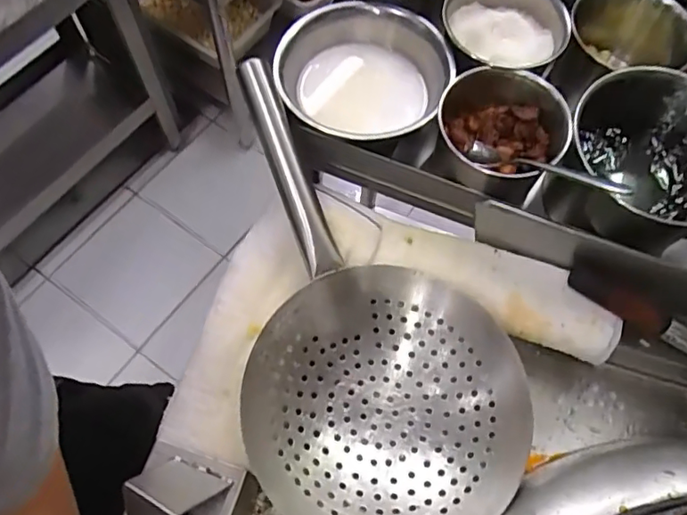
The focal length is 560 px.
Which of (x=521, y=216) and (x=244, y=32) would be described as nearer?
(x=521, y=216)

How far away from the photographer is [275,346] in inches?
19.32

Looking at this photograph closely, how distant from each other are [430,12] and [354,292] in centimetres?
28.4

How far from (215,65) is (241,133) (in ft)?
0.569

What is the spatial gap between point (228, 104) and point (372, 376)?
1035 mm

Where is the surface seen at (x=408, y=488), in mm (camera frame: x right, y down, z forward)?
(55, 194, 470)

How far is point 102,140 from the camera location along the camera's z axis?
143.6 centimetres

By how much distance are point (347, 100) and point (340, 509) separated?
0.396 m

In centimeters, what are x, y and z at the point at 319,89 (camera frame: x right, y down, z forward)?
(-2.6, -18.3, 61.6)

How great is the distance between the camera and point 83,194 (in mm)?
1462

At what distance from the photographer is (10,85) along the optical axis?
1.450 metres

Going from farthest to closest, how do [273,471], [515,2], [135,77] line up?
[135,77] > [515,2] > [273,471]

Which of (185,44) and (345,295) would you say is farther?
(185,44)

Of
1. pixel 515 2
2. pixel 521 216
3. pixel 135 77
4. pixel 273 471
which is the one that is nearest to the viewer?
pixel 273 471

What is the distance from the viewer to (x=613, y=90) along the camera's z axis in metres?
0.502

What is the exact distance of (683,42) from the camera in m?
0.515

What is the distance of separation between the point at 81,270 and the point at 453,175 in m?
1.121

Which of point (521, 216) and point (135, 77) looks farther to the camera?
point (135, 77)

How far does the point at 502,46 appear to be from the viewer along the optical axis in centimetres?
54.6

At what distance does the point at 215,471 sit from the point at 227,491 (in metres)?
0.020

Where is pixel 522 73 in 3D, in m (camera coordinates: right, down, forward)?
(0.167, -0.171, 0.525)

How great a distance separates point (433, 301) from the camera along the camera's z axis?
0.514 meters

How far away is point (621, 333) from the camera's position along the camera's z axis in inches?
19.82
